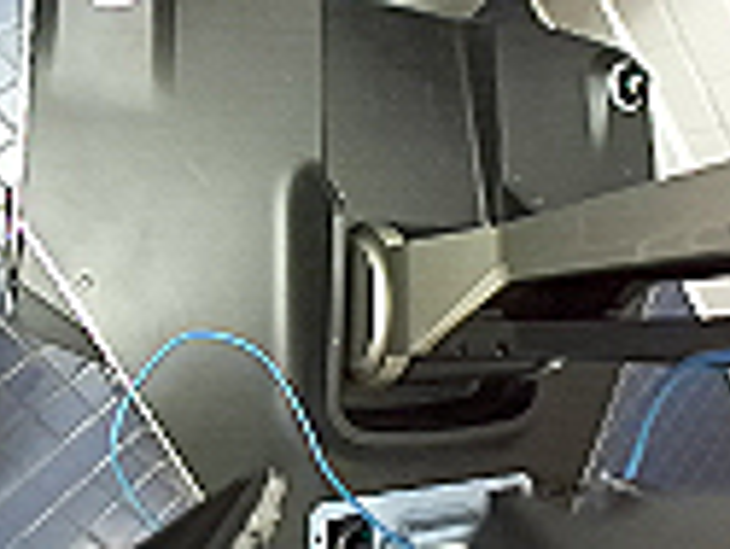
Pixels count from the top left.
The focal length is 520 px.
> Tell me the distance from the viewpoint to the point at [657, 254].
About 214 millimeters.
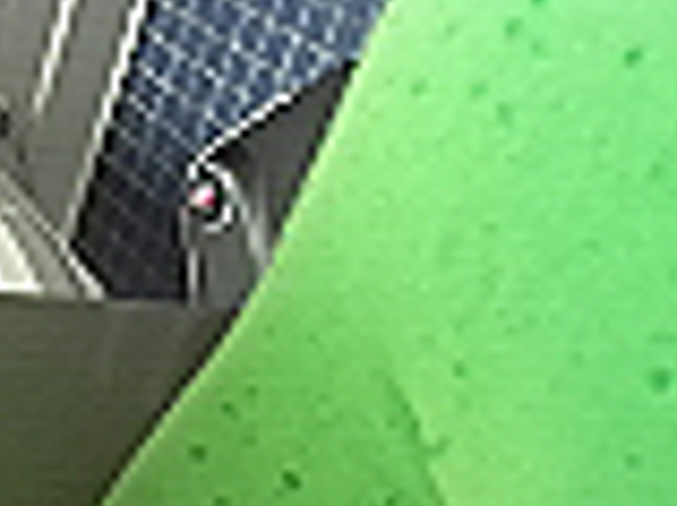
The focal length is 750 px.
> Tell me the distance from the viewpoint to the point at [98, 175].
About 1280 millimeters.
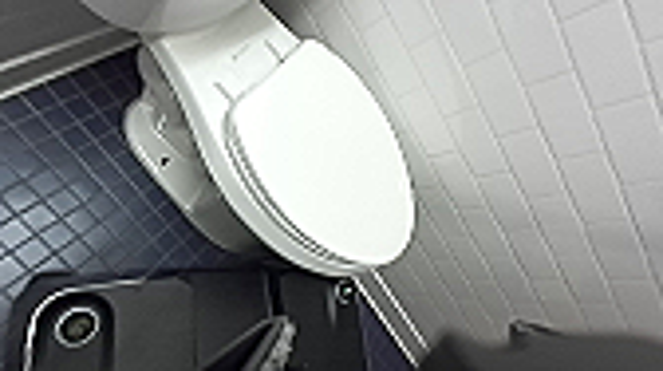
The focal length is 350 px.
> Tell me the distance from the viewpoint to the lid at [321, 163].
About 630 millimeters.
